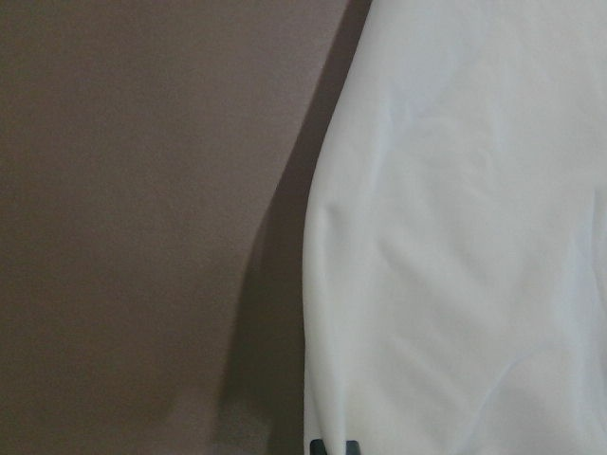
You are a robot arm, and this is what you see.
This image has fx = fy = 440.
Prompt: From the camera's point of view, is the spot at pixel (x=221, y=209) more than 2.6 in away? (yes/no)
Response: Yes.

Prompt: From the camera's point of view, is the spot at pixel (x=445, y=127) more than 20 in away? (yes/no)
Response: No.

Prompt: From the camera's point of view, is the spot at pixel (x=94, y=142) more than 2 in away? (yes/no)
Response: Yes.

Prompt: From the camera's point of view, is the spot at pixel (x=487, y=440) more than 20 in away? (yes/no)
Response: No.

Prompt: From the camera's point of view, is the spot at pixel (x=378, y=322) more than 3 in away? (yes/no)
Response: Yes.

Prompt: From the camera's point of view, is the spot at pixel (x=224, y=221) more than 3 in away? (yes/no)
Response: Yes.

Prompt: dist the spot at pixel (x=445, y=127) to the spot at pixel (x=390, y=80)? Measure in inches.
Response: 1.4 in.

